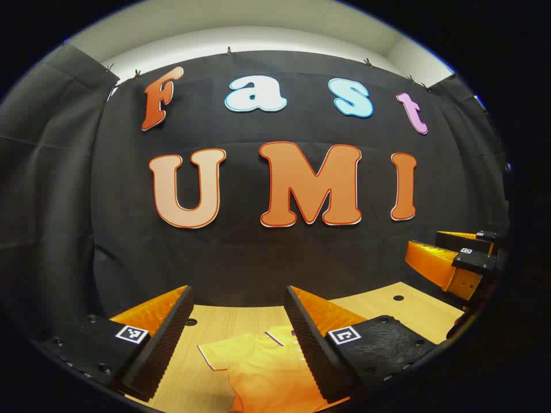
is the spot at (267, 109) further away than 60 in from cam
No.
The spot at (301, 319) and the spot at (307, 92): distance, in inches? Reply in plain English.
The straight-line distance between the spot at (301, 319) and the spot at (307, 92) is 31.4 in.
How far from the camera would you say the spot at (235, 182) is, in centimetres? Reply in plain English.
The range from the camera to the spot at (235, 182) is 57.2 cm.
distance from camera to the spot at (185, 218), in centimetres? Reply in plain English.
From the viewpoint of this photo, the spot at (185, 218) is 53.6 cm away.
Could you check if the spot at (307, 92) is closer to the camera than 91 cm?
Yes.
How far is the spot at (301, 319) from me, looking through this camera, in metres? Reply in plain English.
Along the camera's viewing axis, the spot at (301, 319) is 0.098 m out.
